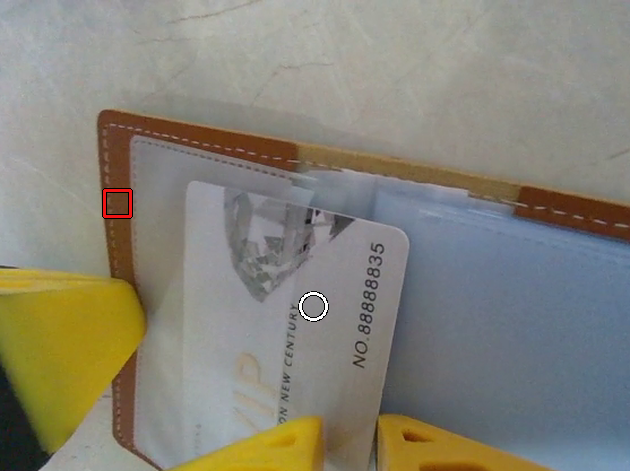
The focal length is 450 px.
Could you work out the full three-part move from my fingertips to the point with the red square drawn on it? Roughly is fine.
6 cm left, then 4 cm up, then 4 cm forward.
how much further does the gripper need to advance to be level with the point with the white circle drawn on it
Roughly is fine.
Approx. 1 cm.
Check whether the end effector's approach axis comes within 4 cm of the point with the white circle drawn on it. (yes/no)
Yes.
